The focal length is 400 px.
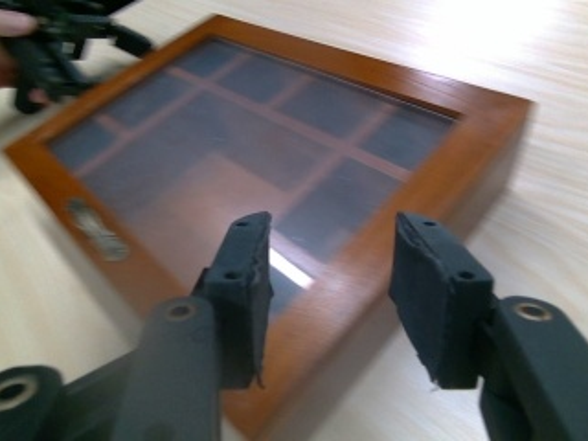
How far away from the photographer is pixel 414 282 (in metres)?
0.088

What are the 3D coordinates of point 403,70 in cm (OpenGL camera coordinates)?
(6.7, 9.1, -24.2)

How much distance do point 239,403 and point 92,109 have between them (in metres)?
0.244

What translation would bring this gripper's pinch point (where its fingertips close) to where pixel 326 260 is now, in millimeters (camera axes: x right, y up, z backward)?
(4, -11, -62)

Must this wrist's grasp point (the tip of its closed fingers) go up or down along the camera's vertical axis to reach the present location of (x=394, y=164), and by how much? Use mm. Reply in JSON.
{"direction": "up", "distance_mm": 35}

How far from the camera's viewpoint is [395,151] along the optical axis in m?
0.207

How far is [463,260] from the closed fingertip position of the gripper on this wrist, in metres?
0.041

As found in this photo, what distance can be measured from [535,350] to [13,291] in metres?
0.313

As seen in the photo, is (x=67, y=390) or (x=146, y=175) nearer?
(x=67, y=390)

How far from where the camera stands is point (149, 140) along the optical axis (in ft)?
0.841

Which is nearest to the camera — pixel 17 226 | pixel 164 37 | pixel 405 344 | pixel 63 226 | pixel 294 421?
pixel 294 421

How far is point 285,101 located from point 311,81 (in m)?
0.024

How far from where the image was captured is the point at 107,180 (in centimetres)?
23.9

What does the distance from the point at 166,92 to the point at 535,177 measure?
0.827 feet

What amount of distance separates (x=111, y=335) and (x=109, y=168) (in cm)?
10.0

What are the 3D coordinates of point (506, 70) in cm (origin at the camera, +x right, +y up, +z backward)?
(16.4, 11.6, -30.5)

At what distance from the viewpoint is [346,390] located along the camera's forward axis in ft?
0.605

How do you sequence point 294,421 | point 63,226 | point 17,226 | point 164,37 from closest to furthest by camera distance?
point 294,421 → point 63,226 → point 17,226 → point 164,37

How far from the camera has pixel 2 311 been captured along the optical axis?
10.39 inches

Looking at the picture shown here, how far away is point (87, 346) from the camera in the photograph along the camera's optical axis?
0.234 m

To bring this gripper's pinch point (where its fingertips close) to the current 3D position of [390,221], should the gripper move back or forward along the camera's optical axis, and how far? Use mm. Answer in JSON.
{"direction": "forward", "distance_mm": 63}

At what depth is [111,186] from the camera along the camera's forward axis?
235mm

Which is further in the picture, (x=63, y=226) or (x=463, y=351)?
(x=63, y=226)

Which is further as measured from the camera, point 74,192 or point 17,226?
point 17,226

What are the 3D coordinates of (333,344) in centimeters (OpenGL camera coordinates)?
(1.5, -4.6, -14.8)

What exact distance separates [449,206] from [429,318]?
10.7cm

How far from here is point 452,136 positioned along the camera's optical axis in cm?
20.0
